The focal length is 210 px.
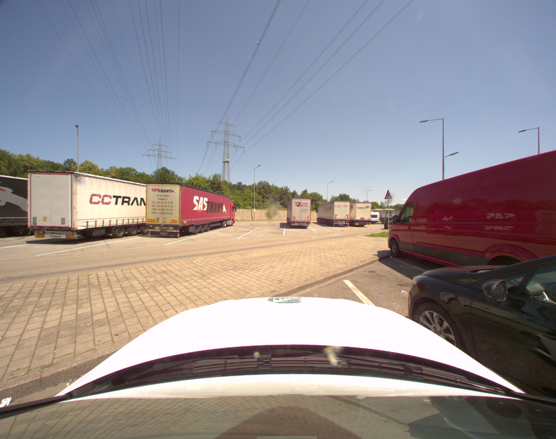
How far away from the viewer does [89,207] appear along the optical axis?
12.3 meters

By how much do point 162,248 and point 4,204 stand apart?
39.1 feet

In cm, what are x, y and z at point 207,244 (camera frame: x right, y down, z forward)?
(-431, 151, 1199)

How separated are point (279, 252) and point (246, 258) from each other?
1.58m

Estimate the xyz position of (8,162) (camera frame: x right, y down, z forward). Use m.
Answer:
(-93.86, -18.86, 71.35)

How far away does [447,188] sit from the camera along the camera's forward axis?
5.31 metres

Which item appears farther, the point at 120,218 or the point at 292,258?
the point at 120,218

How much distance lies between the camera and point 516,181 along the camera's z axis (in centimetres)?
360

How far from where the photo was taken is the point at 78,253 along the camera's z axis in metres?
9.62

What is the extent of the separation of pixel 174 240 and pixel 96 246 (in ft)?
13.1

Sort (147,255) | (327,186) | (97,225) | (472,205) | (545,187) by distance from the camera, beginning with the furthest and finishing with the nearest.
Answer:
(327,186)
(97,225)
(147,255)
(472,205)
(545,187)

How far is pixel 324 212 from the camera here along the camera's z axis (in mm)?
39066

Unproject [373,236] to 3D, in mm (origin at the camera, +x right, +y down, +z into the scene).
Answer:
(6450, 1292, 14714)

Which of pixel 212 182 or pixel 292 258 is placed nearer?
pixel 292 258

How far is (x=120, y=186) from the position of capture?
14536mm

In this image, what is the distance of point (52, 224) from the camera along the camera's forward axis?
11497 mm

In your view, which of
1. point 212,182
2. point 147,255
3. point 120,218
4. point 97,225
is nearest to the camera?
point 147,255

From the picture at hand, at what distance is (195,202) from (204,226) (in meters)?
3.01

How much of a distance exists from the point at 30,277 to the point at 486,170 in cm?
1094

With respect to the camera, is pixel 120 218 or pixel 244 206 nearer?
pixel 120 218

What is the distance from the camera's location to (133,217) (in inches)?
628

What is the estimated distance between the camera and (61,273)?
18.5ft

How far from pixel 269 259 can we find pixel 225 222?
2059 cm
